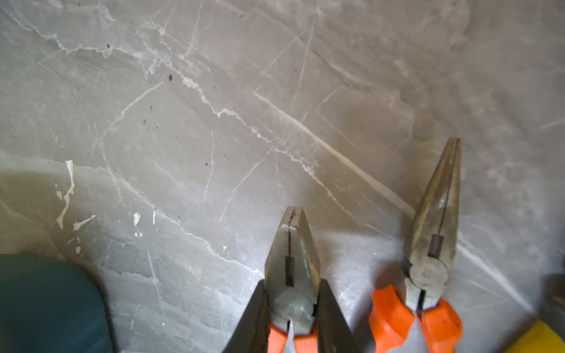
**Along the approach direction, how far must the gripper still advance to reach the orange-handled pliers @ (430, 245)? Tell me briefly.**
10mm in the pointing direction.

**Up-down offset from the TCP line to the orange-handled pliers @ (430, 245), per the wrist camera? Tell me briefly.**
18mm up.

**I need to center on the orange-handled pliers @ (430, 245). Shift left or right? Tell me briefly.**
Should be right.

